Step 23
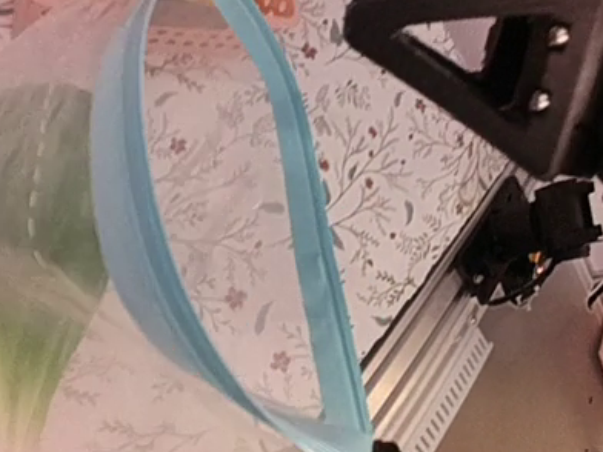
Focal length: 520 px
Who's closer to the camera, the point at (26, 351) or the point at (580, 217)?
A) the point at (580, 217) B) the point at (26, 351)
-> B) the point at (26, 351)
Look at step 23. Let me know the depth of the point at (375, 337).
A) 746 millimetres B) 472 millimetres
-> B) 472 millimetres
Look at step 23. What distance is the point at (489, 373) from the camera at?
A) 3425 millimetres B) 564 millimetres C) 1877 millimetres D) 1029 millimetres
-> B) 564 millimetres
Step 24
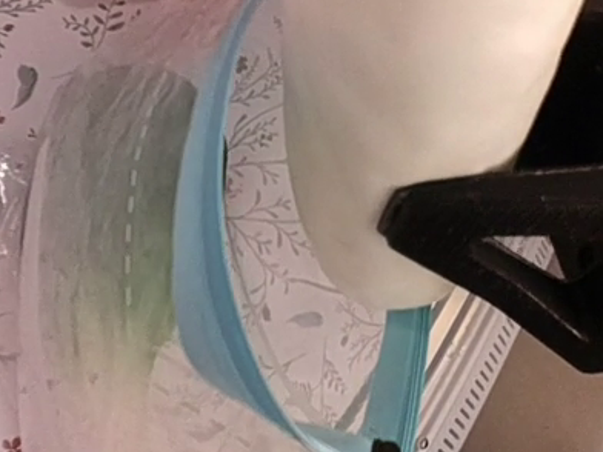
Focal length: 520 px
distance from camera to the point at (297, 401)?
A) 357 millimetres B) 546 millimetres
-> A) 357 millimetres
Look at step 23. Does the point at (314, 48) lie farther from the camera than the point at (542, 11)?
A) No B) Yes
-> B) Yes
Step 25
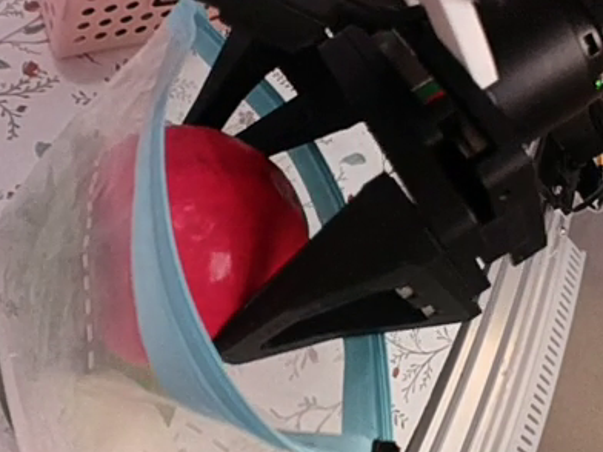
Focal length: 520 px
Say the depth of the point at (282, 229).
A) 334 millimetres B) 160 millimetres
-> B) 160 millimetres
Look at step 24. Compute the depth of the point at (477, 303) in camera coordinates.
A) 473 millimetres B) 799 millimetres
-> A) 473 millimetres
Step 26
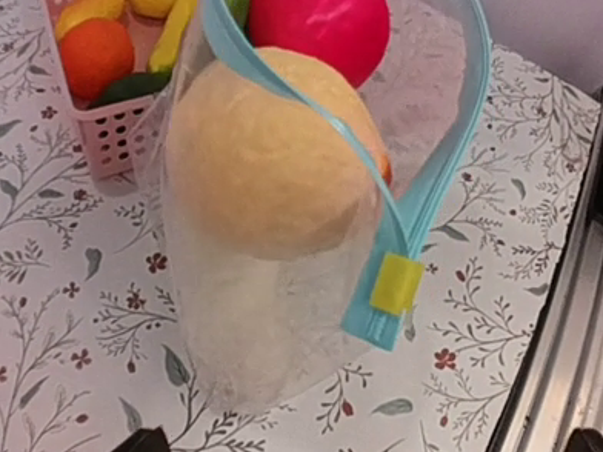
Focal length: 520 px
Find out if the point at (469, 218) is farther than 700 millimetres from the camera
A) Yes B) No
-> B) No
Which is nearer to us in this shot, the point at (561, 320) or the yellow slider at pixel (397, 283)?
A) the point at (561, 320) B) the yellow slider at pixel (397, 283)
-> B) the yellow slider at pixel (397, 283)
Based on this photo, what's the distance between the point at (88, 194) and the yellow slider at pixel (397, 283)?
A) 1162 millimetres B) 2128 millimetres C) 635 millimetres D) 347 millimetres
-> D) 347 millimetres
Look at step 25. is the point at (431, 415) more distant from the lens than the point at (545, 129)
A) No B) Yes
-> B) Yes
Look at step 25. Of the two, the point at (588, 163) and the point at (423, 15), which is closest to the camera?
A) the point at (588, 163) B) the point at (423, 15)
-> B) the point at (423, 15)
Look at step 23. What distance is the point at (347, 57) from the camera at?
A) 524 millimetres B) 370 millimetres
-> A) 524 millimetres
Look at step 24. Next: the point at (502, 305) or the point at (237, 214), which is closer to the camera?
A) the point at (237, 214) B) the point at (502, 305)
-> B) the point at (502, 305)
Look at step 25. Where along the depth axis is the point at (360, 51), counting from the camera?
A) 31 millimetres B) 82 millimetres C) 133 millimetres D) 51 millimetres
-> C) 133 millimetres
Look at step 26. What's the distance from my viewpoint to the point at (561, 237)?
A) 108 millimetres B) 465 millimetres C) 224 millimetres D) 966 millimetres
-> B) 465 millimetres
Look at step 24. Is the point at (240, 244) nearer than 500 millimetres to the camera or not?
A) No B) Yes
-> B) Yes
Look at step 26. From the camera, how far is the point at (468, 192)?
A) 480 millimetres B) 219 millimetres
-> A) 480 millimetres
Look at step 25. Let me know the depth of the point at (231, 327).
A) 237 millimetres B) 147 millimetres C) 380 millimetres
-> B) 147 millimetres
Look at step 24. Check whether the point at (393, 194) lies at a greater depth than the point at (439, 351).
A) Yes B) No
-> B) No
